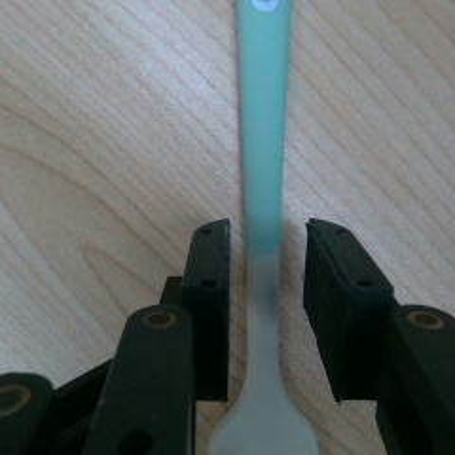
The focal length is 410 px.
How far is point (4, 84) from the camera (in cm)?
11.1
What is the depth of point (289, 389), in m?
0.12
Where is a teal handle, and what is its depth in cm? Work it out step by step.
Position in the image: (258, 194)
Edge pixels: (241, 127), (283, 127)
Size in the image = 283 - 241 = 42 px
Actual size ~ 1.2 cm
Distance = focal length * actual size / size in the image = 410 * 1.2 / 42 = 11.7 cm
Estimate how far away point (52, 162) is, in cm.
11.4
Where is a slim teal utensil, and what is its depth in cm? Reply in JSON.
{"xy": [264, 427], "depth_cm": 11.9}
